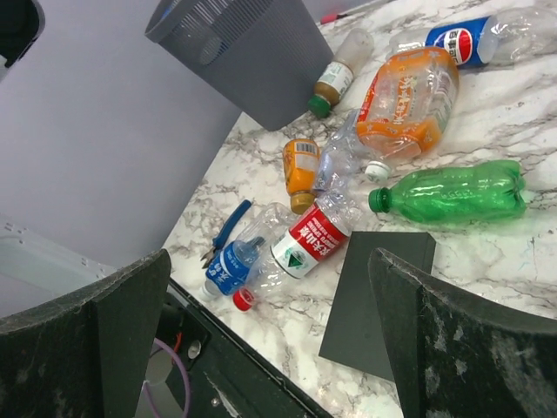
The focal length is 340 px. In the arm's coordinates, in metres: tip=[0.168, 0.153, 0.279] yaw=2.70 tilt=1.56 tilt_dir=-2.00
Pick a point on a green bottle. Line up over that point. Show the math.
Green bottle: pixel (482, 192)
Going straight down, the gripper lands at: (461, 374)
Error right in the picture ~ 0.082 m
Error up in the picture ~ 0.145 m
Picture right, in the arm's axes = (cos(yaw), sin(yaw)) = (cos(2.70), sin(2.70)) = (-0.904, 0.427)
Picture up, in the arm's axes = (-sin(yaw), cos(yaw)) = (-0.427, -0.904)
Move = error right * picture right + error up * picture up = 0.082 * (-0.904, 0.427) + 0.145 * (-0.427, -0.904) = (-0.136, -0.096) m
Goal = tip + move = (0.168, 0.153) + (-0.136, -0.096) = (0.032, 0.057) m
Distance to move = sqrt((-0.136)**2 + (-0.096)**2) = 0.166 m
Already lined up (within 0.02 m)? 0.166 >= 0.02, so no
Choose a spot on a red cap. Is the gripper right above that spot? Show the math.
Red cap: pixel (242, 298)
Going straight down, the gripper lands at: (461, 374)
Error right in the picture ~ -0.250 m
Error up in the picture ~ 0.134 m
Picture right, in the arm's axes = (cos(yaw), sin(yaw)) = (cos(2.70), sin(2.70)) = (-0.904, 0.427)
Picture up, in the arm's axes = (-sin(yaw), cos(yaw)) = (-0.427, -0.904)
Move = error right * picture right + error up * picture up = -0.250 * (-0.904, 0.427) + 0.134 * (-0.427, -0.904) = (0.169, -0.228) m
Goal = tip + move = (0.168, 0.153) + (0.169, -0.228) = (0.337, -0.075) m
Distance to move = sqrt(0.169**2 + (-0.228)**2) = 0.284 m
Lined up (within 0.02 m)? 0.284 >= 0.02, so no
